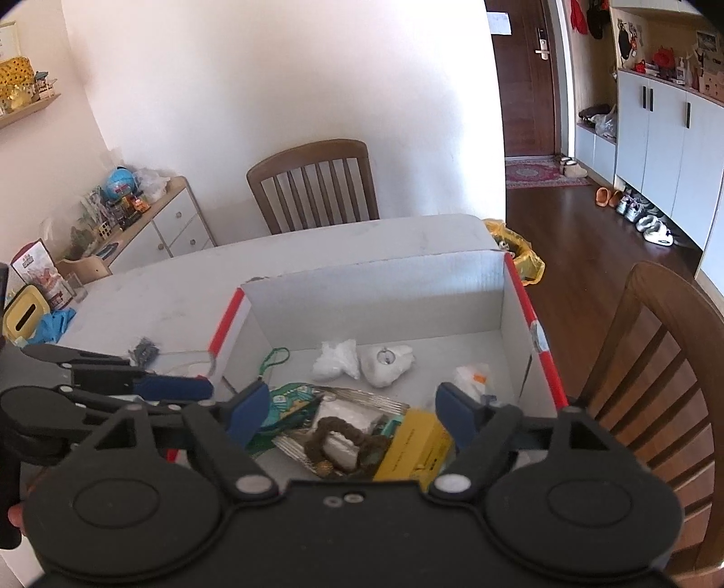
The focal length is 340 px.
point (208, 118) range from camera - 1081 millimeters
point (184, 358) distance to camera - 457 millimeters
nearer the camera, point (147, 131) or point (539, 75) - Point (147, 131)
